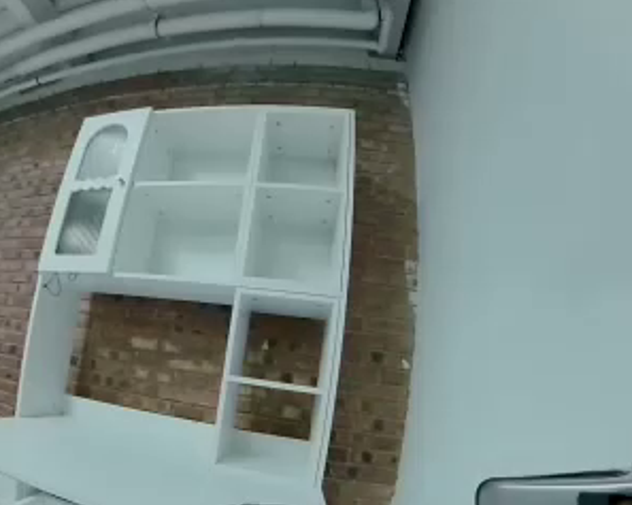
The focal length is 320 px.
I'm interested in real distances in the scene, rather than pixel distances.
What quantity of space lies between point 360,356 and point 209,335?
551 millimetres

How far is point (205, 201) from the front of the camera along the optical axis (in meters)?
1.071

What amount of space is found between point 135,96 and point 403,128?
1312mm

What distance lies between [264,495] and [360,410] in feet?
1.835

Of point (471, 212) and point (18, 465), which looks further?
point (471, 212)

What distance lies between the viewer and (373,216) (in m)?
1.336

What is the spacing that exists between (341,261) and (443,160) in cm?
56.8

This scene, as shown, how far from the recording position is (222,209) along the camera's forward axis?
1.118 meters

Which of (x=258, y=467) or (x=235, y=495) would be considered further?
(x=258, y=467)

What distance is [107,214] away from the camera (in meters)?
0.905

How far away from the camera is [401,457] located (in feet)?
3.245

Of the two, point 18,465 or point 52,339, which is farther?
point 52,339

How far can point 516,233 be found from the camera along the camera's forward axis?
27.84 inches

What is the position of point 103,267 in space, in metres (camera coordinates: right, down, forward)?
(-0.626, 0.012, 0.836)

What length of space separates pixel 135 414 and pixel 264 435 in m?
0.471

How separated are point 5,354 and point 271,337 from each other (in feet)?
4.023

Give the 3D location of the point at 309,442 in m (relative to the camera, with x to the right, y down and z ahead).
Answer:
(0.004, 0.592, 0.911)

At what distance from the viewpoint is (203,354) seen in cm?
105.9

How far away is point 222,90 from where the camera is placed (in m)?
1.556

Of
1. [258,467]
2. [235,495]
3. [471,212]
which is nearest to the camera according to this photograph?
[235,495]

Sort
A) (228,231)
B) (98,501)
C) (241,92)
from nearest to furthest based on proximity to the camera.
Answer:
(98,501), (228,231), (241,92)

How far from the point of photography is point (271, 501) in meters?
0.521

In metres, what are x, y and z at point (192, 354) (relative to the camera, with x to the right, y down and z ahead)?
(-0.439, 0.357, 1.054)
